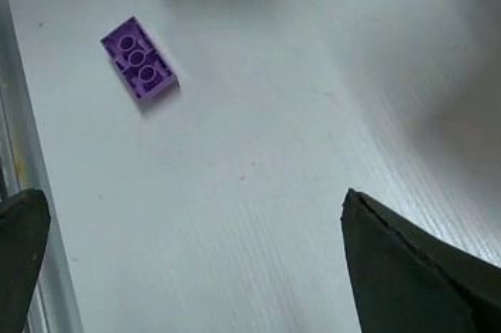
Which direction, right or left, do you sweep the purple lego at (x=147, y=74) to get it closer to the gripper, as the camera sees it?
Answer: right
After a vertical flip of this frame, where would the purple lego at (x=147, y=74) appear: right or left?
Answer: left
